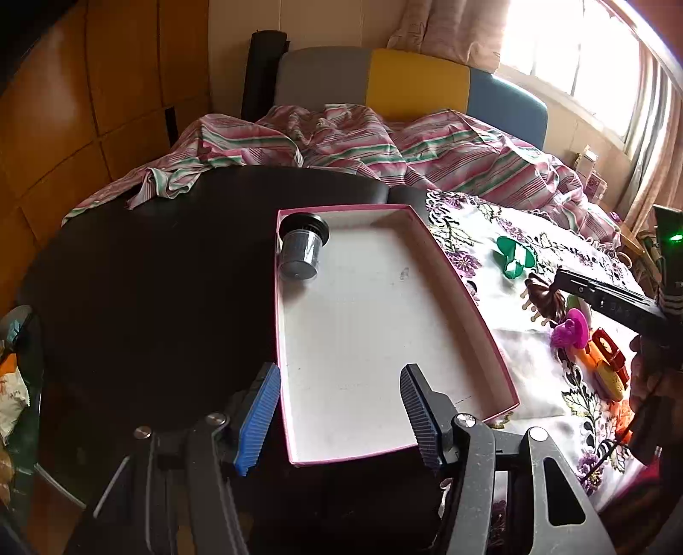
point (288,297) z distance from camera (inches) ... 11
sensor-to-point (296,311) distance (inches) ... 10
depth at point (174,135) (inches) ... 34
d(point (255,245), point (364,328)) (inches) ... 8
point (288,116) observed depth (inches) ... 31
point (174,135) to point (288,297) dist (inches) ... 47
